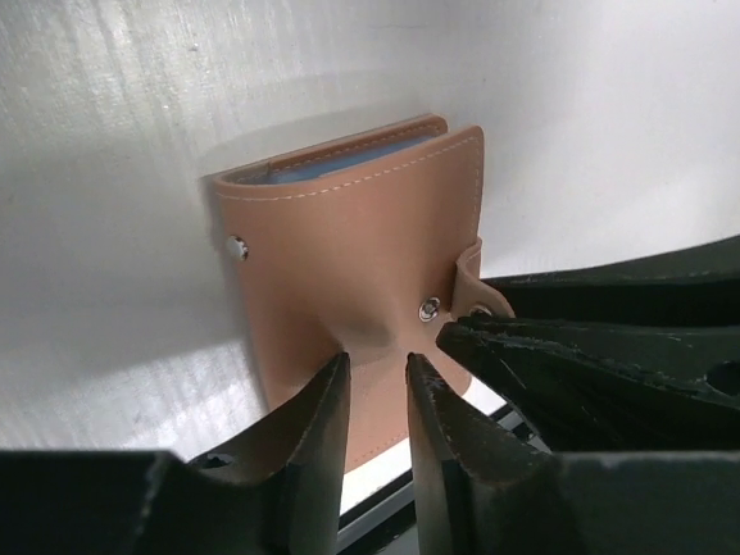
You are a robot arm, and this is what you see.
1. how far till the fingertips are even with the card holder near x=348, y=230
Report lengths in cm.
1.5 cm
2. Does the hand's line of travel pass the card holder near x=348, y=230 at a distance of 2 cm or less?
no
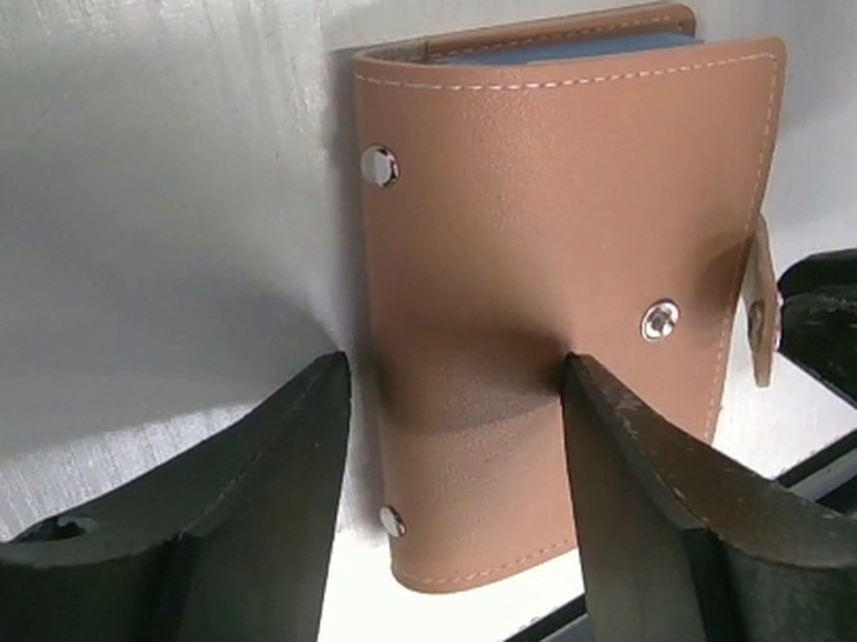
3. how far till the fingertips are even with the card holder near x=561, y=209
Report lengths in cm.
1.4 cm
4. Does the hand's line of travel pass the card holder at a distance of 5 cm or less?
yes
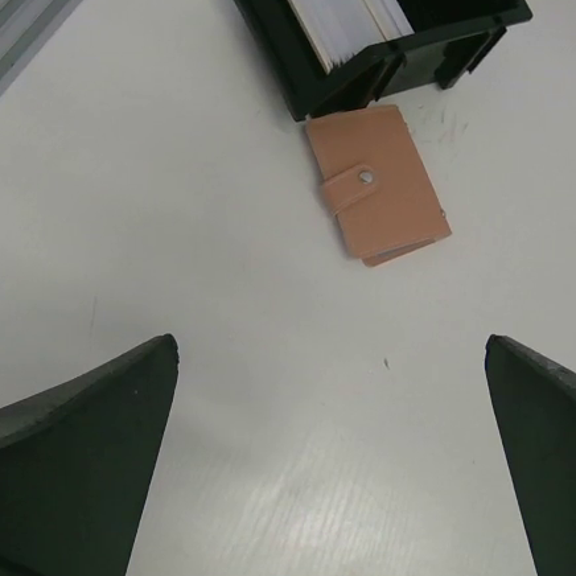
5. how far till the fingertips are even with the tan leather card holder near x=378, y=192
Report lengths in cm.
19.2 cm
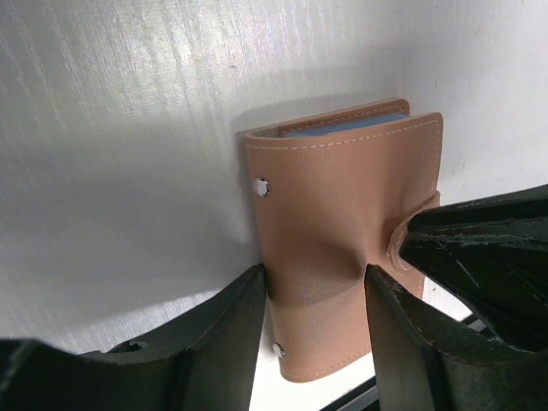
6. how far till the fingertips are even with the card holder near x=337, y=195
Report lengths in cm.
1.1 cm
